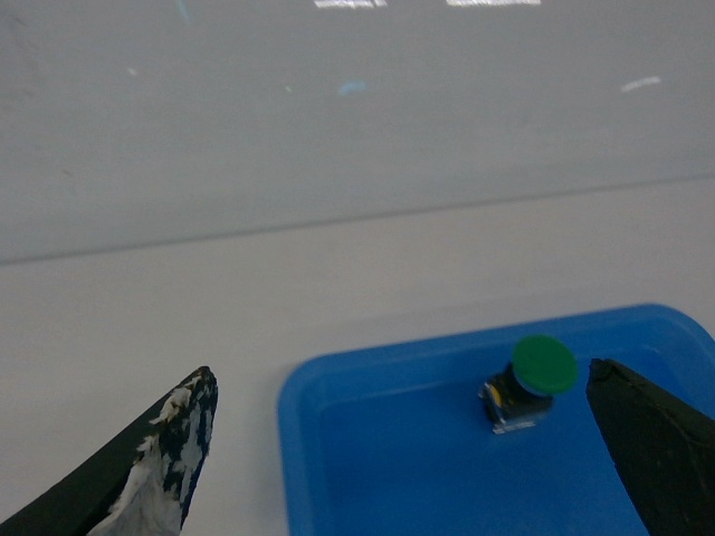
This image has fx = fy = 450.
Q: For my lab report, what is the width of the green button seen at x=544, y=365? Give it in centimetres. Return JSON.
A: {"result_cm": 3.7}
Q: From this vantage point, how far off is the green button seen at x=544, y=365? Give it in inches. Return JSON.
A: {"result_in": 10.1}
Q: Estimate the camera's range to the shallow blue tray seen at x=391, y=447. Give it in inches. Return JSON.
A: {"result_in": 11.5}
